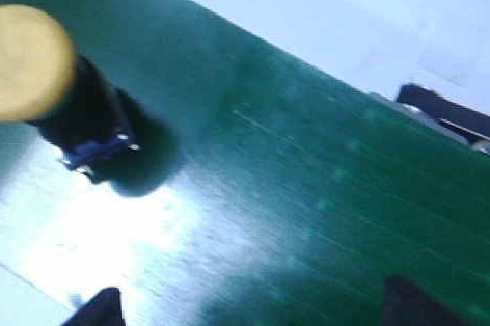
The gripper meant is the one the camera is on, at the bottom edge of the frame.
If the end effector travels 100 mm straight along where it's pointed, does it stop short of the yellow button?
no
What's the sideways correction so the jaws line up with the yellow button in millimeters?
Approximately 74 mm left.
